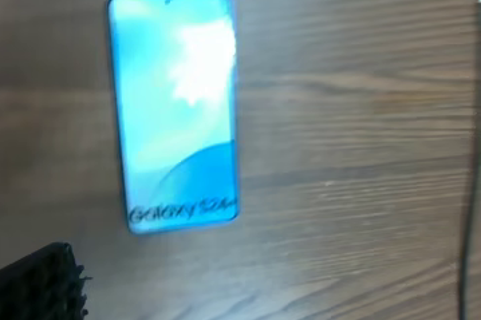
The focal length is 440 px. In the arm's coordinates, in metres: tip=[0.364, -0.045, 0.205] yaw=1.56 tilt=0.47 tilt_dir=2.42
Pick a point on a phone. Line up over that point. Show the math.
Phone: at (170, 24)
Going straight down, the gripper lands at: (190, 132)
Gap right in the picture ~ -0.012 m
Gap up in the picture ~ 0.072 m
Picture right, in the arm's axes = (cos(yaw), sin(yaw)) = (cos(1.56), sin(1.56)) = (0.011, 1.000)
Picture up, in the arm's axes = (-sin(yaw), cos(yaw)) = (-1.000, 0.011)
Move = gap right * picture right + gap up * picture up = -0.012 * (0.011, 1.000) + 0.072 * (-1.000, 0.011) = (-0.072, -0.011) m
Goal = tip + move = (0.364, -0.045) + (-0.072, -0.011) = (0.292, -0.056) m
Distance to move = sqrt((-0.072)**2 + (-0.011)**2) = 0.073 m
Already lined up (within 0.02 m)? 0.073 >= 0.02, so no
